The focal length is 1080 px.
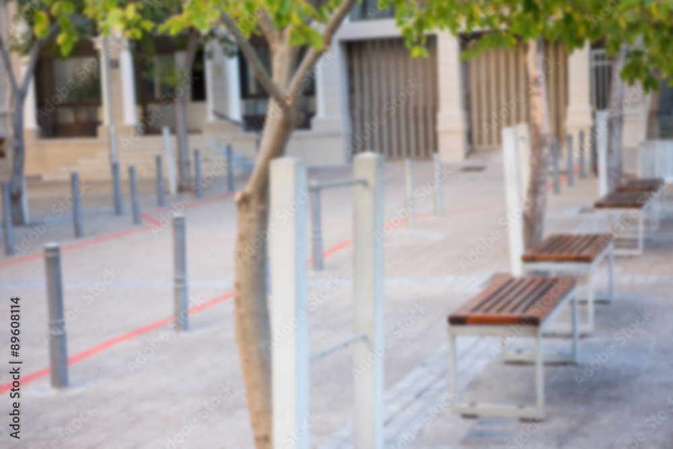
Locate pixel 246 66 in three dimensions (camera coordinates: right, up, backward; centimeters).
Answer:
(-274, 480, -3294)

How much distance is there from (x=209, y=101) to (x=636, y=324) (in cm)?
2385

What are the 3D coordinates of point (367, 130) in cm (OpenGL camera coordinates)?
(91, 278, -3216)

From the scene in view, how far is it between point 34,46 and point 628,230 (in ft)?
33.2

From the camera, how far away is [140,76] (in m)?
33.7

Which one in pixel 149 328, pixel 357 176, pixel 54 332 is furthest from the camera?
pixel 149 328

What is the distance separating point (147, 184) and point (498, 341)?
65.0 feet

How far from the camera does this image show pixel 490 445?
19.7 ft

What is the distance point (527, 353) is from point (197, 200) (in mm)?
14999

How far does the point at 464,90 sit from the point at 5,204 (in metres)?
18.5

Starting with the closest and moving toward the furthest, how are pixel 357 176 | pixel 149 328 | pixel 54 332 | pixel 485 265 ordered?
pixel 357 176 < pixel 54 332 < pixel 149 328 < pixel 485 265

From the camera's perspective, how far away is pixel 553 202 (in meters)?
19.1

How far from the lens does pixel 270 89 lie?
5.37m

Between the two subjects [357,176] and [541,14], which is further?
[541,14]

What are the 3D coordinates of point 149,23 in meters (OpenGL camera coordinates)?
(-1.20, 1.29, -6.95)

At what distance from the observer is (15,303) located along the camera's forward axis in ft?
36.5

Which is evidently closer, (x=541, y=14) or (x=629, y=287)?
(x=541, y=14)

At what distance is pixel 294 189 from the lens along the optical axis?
424cm

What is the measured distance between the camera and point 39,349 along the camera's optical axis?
365 inches

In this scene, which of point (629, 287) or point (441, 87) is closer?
point (629, 287)

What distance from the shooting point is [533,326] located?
20.7 feet

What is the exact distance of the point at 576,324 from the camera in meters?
7.53

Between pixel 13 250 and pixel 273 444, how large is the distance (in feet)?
36.5
